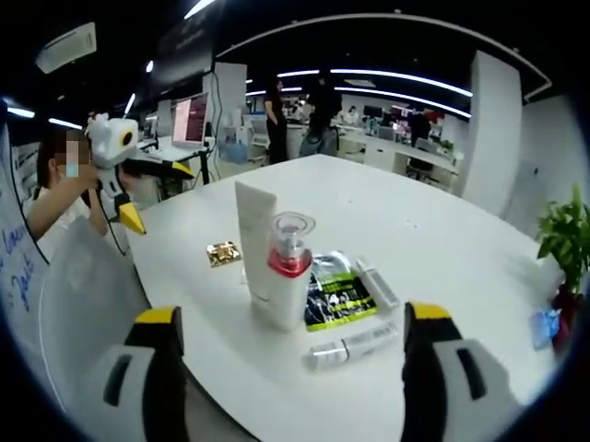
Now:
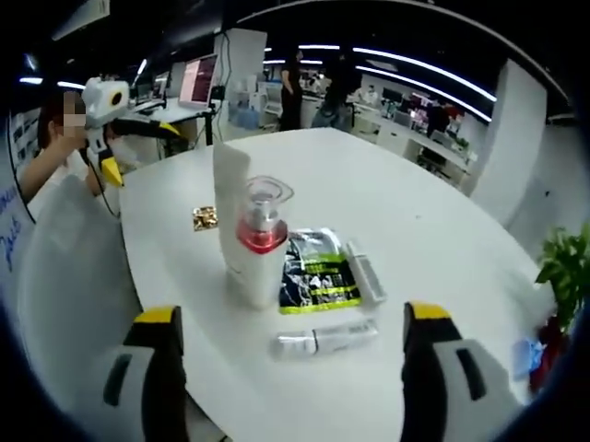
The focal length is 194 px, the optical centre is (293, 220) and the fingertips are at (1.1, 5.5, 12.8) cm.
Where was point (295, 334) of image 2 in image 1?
[326, 346]
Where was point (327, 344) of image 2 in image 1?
[356, 350]
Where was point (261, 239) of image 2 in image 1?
[291, 265]
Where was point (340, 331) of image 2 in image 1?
[366, 337]
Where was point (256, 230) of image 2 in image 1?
[286, 258]
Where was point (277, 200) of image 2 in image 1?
[304, 231]
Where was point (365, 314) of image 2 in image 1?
[384, 319]
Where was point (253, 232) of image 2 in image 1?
[283, 260]
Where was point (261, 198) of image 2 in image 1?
[289, 230]
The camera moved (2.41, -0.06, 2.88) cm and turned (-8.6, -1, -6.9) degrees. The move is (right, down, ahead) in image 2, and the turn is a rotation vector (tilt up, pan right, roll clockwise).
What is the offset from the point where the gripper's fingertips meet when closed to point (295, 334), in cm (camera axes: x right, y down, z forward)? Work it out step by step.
Same point in image 1: (326, 346)
Lens distortion: too large to triangulate
Depth by eye: about 18.4 cm
Right of the camera: about 0.3 cm
Down from the camera: about 12.5 cm
Offset = (right, down, depth) - fingertips = (0.3, 12.5, 18.4) - (1.1, 5.5, 12.8) = (-0.8, 7.0, 5.6) cm
Between the fingers? no
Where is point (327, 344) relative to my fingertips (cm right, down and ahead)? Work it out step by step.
Same point in image 1: (356, 350)
Lens distortion: too large to triangulate
Depth by eye: about 17.4 cm
Right of the camera: about 3.6 cm
Down from the camera: about 13.3 cm
Offset = (right, down, depth) - fingertips = (3.6, 13.3, 17.4) - (1.1, 5.5, 12.8) = (2.5, 7.8, 4.6) cm
Between the fingers? no
